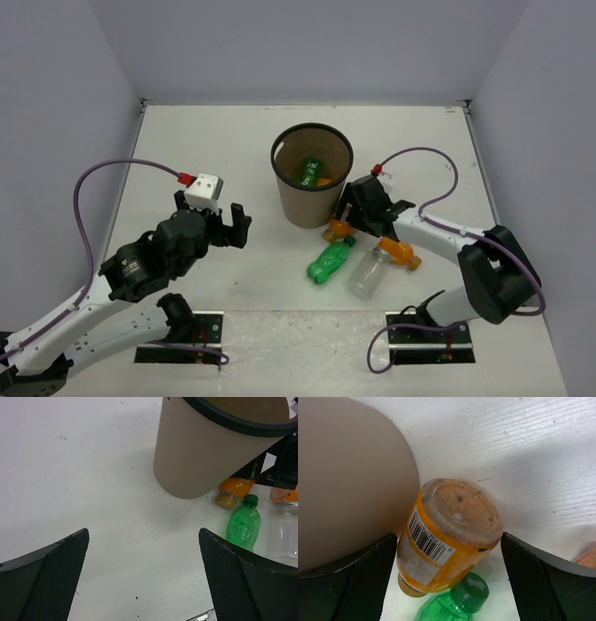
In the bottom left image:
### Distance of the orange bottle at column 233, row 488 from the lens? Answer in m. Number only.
0.386

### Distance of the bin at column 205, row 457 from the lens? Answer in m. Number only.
0.247

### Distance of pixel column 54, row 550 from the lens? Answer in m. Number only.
0.109

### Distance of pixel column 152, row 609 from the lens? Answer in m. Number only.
0.345

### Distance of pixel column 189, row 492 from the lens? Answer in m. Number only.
0.377

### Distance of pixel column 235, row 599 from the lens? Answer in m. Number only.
0.080

